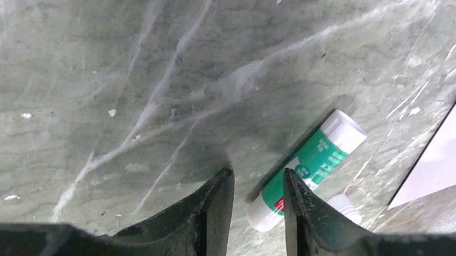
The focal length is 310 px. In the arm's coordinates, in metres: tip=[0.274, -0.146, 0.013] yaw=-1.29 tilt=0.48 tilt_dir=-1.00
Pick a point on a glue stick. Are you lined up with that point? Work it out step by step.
Glue stick: at (312, 166)
Going straight down, the gripper lands at: (251, 163)
Offset right in the image ≈ 0.026 m
Offset up in the image ≈ 0.001 m
Image right, in the arm's axes = (cos(yaw), sin(yaw)) = (cos(-1.29), sin(-1.29)) = (0.277, -0.961)
Image up, in the arm's axes = (-sin(yaw), cos(yaw)) = (0.961, 0.277)
Move = offset right × image right + offset up × image up = 0.026 × (0.277, -0.961) + 0.001 × (0.961, 0.277) = (0.008, -0.025) m
Target = tip + move = (0.274, -0.146) + (0.008, -0.025) = (0.282, -0.171) m
Length of the move = √(0.008² + (-0.025)²) = 0.026 m
Lined up (within 0.02 m)? 0.026 ≥ 0.02, so no
